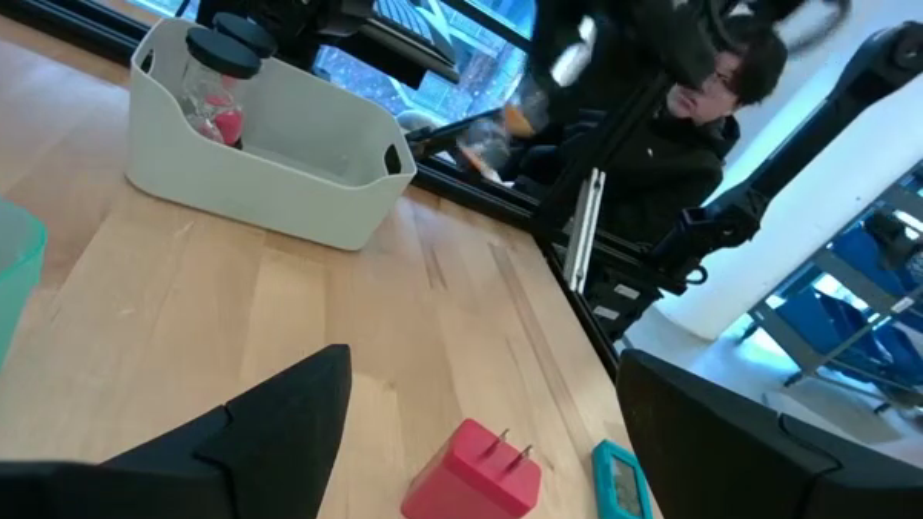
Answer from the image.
> Work out how far the gripper fingertips are from the red plug-shaped block.
1) 14.0cm
2) 45.5cm
3) 25.3cm
1
